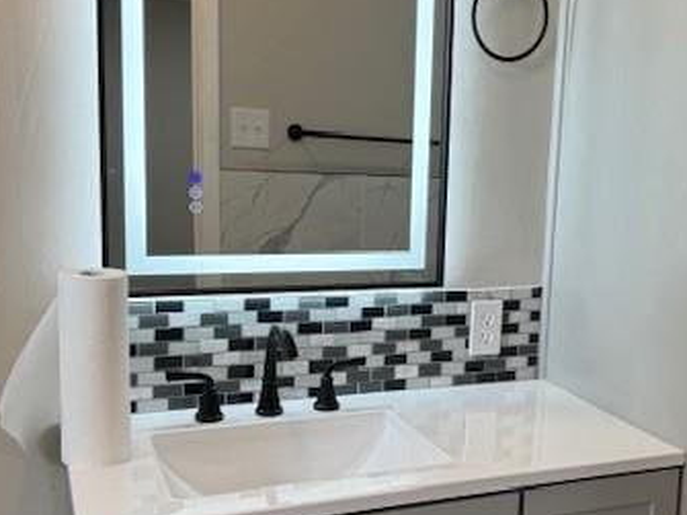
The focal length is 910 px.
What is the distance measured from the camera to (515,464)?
140cm

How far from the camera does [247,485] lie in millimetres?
1561

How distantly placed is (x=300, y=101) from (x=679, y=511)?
3.25ft

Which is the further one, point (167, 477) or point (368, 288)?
point (368, 288)

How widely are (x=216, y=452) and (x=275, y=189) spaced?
1.56 ft

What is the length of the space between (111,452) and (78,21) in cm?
69

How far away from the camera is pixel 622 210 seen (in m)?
1.62

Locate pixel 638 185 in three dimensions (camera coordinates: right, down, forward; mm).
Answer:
(526, -129, 1572)

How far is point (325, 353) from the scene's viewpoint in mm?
1738

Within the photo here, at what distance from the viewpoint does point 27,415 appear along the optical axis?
1508 mm

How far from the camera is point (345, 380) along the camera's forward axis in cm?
176

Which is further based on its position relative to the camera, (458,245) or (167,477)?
(458,245)

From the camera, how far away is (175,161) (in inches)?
63.4

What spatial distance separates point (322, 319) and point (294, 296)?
70 millimetres

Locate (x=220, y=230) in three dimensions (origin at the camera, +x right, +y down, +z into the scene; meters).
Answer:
(-0.21, -0.05, 1.65)

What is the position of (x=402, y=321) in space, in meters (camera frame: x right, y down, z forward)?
(0.12, 0.13, 1.78)

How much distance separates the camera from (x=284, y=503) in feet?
4.13

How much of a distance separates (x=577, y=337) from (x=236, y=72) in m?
0.82

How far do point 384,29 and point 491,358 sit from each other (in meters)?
0.69

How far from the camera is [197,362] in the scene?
1655 millimetres
